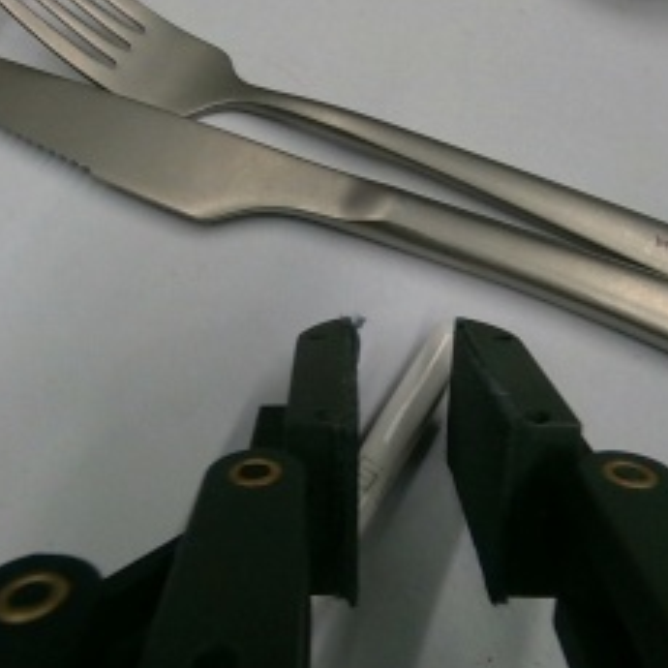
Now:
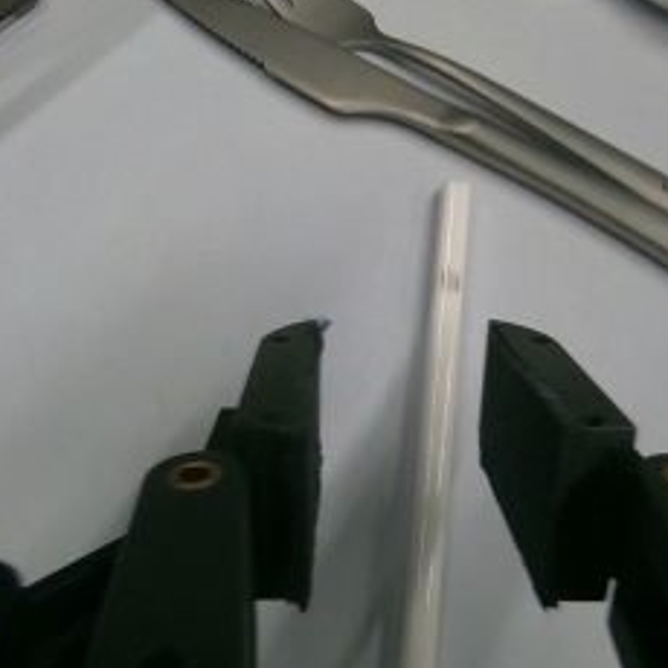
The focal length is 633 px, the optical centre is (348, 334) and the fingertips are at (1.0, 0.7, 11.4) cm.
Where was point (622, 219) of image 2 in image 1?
[616, 304]
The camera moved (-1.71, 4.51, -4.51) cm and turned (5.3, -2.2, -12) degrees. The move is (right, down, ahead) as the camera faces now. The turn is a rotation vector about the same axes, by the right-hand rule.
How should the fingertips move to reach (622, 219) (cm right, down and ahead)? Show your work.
Match in image 1: (616, 304)
Lens distortion: small
With the camera's turn undone = (616, 304) rotated by (-5.3, 2.2, 12) degrees = (640, 422)
Disparity in y = 422 - 219 = 203 px
Pixels from centre = 422 - 334 = 88 px
Depth = (focal length · move down - pixels from centre · move ahead) / disparity = (633 · 4.51 - 88 · (-4.51)) / 203 = (2854.83 - (-396.88)) / 203 = 3251.71 / 203 = 16.0 cm
Right of the camera = (x - centre x) · depth / focal length = (622 - 348) · 16.0 / 633 = 6.9 cm
Down from the camera = (y - centre y) · depth / focal length = (219 - 334) · 16.0 / 633 = -2.9 cm
Offset = (right, down, depth) - fingertips = (6.9, -2.9, 16.0) - (1.0, 0.7, 11.4) = (5.9, -3.6, 4.6) cm
Between the fingers? no
